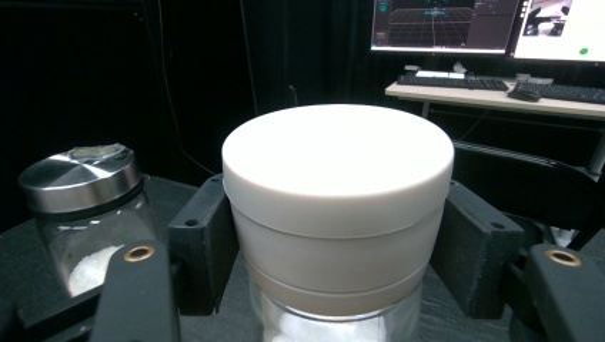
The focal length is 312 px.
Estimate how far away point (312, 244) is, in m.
0.066
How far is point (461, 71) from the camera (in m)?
1.845
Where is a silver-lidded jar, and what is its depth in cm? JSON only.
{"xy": [82, 214], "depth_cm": 16.3}
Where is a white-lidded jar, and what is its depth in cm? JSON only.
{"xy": [338, 214], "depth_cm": 6.2}
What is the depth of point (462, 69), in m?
1.841
